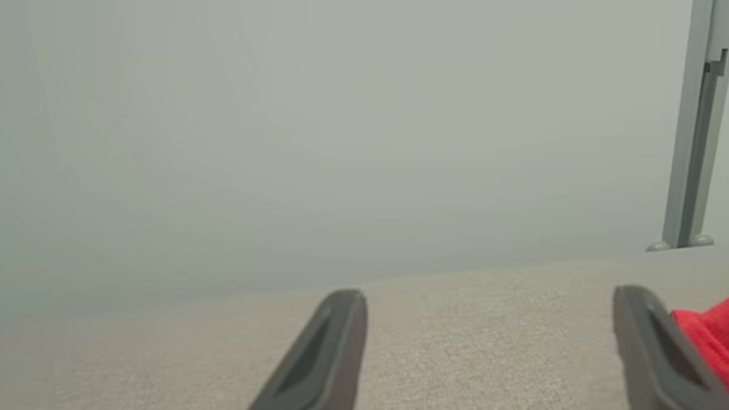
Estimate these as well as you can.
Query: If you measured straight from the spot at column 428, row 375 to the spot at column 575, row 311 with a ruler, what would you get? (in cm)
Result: 11.8 centimetres
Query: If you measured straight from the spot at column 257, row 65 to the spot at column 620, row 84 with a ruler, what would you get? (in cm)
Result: 42.3 centimetres
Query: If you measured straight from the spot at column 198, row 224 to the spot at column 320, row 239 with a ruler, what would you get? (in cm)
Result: 13.4 centimetres
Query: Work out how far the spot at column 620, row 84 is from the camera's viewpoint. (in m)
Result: 0.738 metres
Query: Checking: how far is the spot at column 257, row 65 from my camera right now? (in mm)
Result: 699 millimetres
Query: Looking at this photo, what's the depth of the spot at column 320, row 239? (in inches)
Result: 30.0 inches
